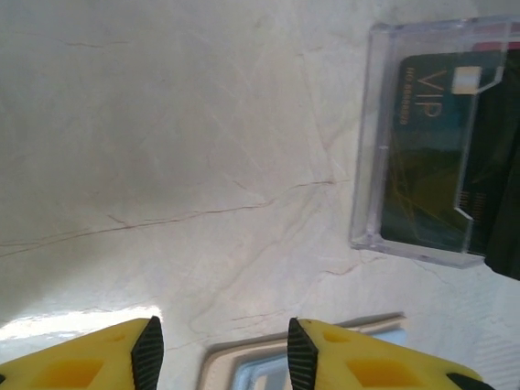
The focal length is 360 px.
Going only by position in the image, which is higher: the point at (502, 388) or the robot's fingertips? the robot's fingertips
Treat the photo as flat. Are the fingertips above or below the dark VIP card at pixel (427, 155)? below
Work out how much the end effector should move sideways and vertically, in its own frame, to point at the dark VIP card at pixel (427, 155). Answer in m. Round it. 0.09 m to the right and 0.02 m up
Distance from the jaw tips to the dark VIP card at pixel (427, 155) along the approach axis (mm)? about 87 mm
